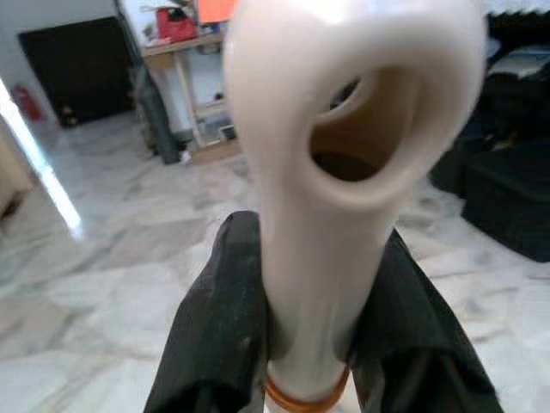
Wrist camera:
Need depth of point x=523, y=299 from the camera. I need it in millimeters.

957 millimeters

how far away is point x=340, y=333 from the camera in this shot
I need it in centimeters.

6.7 centimeters

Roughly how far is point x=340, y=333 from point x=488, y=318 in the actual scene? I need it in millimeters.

1057 millimeters

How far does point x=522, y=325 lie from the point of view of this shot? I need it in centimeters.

90.2 centimeters

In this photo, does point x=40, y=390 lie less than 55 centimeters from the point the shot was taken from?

No

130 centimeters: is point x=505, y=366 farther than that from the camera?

No

